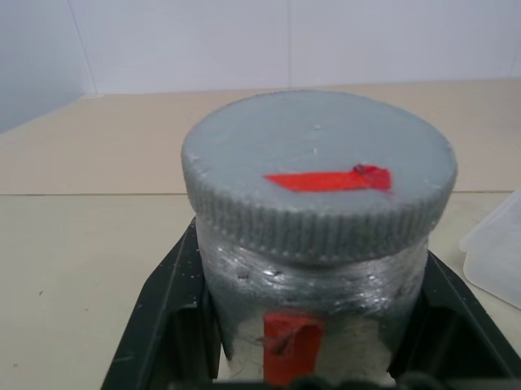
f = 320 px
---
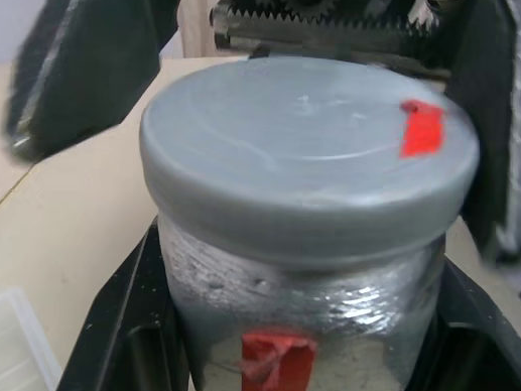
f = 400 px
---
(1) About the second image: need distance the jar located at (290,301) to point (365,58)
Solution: The distance separating the jar located at (290,301) and point (365,58) is roughly 7.0 cm.
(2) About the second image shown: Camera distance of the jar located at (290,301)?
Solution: The estimated depth of the jar located at (290,301) from the camera is 5.4 cm.
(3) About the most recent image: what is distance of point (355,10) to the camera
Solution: Point (355,10) has a depth from the camera of 9.6 cm.
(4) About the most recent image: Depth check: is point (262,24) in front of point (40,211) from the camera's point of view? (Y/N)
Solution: Y
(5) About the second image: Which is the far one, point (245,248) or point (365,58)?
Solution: In terms of distance to the camera, between point (245,248) and point (365,58) the larger belongs to point (365,58).
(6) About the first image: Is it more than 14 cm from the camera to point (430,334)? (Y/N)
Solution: N
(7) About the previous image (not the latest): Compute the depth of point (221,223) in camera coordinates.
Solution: Looking through the camera, point (221,223) is about 5.3 cm away.
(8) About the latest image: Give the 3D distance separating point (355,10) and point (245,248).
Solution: Measured point to point, point (355,10) and point (245,248) are 7.4 cm apart.
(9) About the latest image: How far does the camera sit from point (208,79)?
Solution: From where the picture was taken, point (208,79) is about 6.4 cm away.
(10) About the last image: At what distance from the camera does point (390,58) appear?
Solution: The depth of point (390,58) is 9.7 cm.
